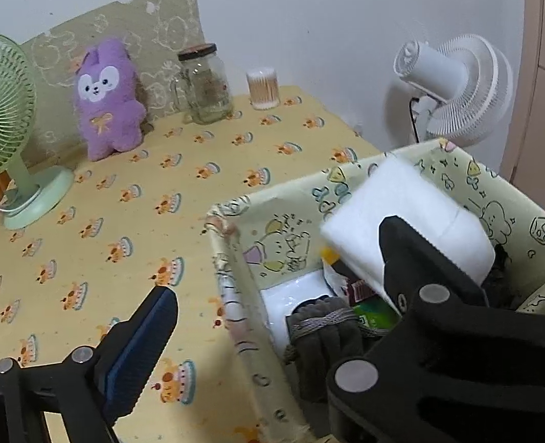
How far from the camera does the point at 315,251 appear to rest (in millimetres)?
235

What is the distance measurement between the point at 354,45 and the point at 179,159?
500 millimetres

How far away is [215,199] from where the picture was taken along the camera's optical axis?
37.3 centimetres

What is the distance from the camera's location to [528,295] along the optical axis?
0.520ft

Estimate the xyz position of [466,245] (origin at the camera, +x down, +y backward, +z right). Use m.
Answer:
(0.014, -0.140, 0.099)

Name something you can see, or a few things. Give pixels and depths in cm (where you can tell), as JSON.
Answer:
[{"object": "glass jar", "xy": [203, 83]}, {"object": "white floor fan", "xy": [458, 89], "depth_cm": 56.3}, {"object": "purple plush toy", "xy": [106, 99], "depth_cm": 47.7}, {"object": "cotton swab tub", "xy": [262, 89], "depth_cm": 54.3}, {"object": "white padded roll", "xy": [400, 193], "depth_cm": 16.2}, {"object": "pale yellow fabric storage box", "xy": [235, 306], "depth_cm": 14.0}]

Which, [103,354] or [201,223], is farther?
[201,223]

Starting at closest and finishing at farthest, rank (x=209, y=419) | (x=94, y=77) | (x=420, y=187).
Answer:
(x=420, y=187), (x=209, y=419), (x=94, y=77)

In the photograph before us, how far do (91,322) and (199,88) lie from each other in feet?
1.375

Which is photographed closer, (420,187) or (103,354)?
(103,354)

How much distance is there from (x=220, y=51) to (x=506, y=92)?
611 mm

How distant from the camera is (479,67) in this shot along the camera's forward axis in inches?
20.20

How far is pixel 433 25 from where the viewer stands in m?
0.654

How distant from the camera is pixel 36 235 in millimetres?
385

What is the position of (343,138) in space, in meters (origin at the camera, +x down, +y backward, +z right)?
(-0.120, -0.437, 0.102)

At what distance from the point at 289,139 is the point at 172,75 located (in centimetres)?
32.2

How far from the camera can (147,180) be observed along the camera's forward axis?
1.437 ft

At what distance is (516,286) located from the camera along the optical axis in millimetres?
170
